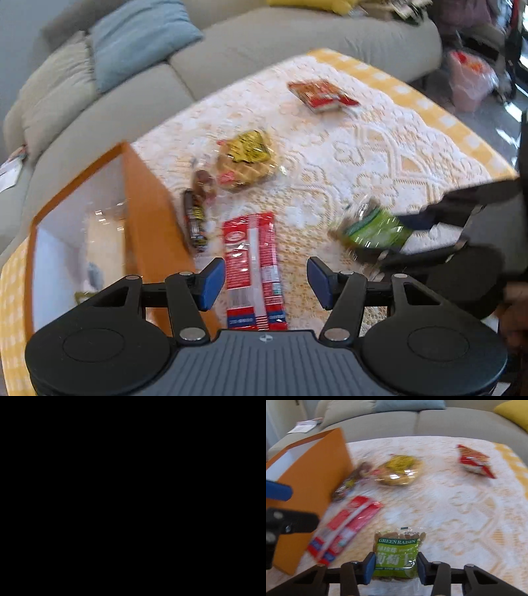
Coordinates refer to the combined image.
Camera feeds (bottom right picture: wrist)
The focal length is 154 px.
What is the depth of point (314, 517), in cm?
11.1
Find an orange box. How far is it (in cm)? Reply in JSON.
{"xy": [313, 496], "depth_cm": 23.6}
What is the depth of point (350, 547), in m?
0.22
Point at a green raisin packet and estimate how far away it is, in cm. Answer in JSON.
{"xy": [396, 555], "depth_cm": 13.5}
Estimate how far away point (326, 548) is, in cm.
21.2
